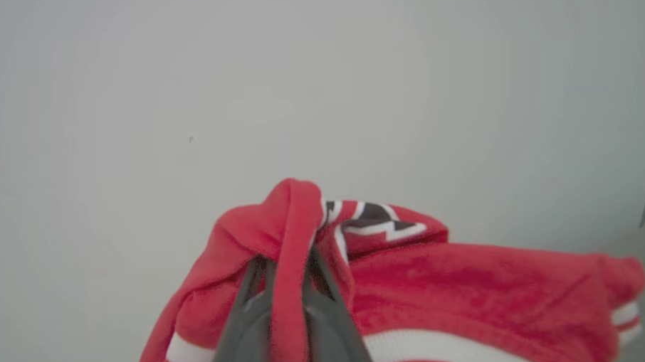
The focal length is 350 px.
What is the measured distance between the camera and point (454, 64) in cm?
47.0

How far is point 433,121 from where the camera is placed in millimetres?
499

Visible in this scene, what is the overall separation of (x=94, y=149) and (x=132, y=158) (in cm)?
4.3

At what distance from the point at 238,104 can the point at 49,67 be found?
21.0 cm

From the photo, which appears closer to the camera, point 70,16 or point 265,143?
point 70,16

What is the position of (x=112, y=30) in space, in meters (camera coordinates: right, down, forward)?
(-0.232, -0.168, 0.365)

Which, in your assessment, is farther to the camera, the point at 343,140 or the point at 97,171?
the point at 343,140

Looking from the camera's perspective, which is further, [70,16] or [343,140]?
[343,140]

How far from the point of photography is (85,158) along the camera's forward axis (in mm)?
383

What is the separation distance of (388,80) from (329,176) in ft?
0.481

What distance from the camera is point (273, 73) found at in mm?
427

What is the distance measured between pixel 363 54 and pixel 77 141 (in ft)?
1.172

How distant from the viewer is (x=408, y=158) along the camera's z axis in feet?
1.676

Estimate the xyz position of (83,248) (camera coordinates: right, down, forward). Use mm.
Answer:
(-298, 84, 401)

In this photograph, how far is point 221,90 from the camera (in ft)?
1.382

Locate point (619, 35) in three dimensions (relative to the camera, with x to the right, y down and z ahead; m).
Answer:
(0.412, -0.202, 0.510)

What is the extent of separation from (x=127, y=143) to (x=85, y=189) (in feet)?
0.247

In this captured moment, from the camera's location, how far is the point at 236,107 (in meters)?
0.433

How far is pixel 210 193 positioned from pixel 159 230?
81mm

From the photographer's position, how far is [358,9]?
0.420m

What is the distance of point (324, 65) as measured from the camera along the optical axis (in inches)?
17.17
